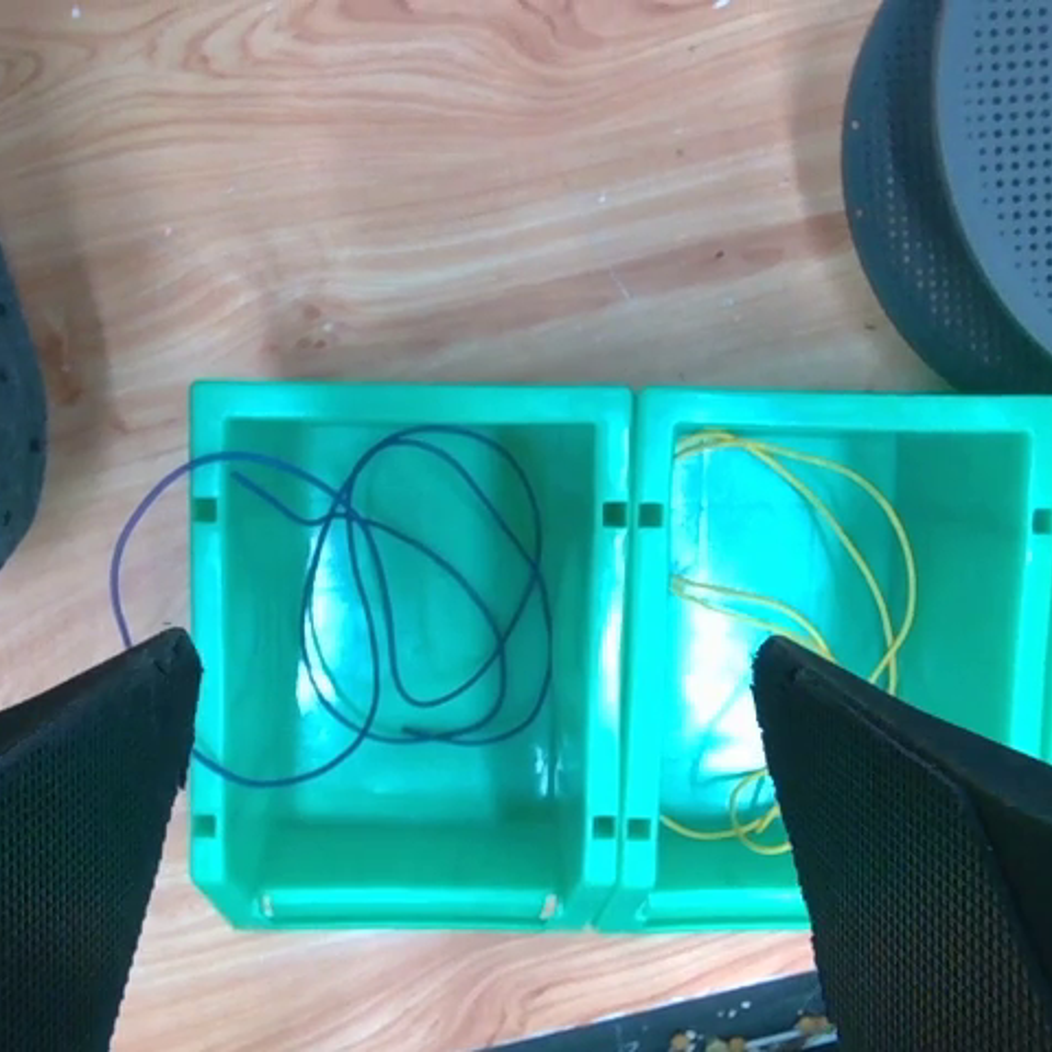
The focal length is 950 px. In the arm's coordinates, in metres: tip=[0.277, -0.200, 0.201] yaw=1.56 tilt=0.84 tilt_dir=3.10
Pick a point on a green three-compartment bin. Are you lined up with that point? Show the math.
Green three-compartment bin: pixel (487, 831)
Spot straight below the gripper: (459, 571)
Error right in the image ≈ 0.012 m
Error up in the image ≈ -0.094 m
Image right, in the arm's axes = (cos(yaw), sin(yaw)) = (cos(1.56), sin(1.56)) = (0.011, 1.000)
Image up, in the arm's axes = (-sin(yaw), cos(yaw)) = (-1.000, 0.011)
Move = error right × image right + error up × image up = 0.012 × (0.011, 1.000) + (-0.094) × (-1.000, 0.011) = (0.094, 0.011) m
Target = tip + move = (0.277, -0.200) + (0.094, 0.011) = (0.371, -0.189) m
Length of the move = √(0.094² + 0.011²) = 0.095 m
Lined up (within 0.02 m)? 0.095 ≥ 0.02, so no
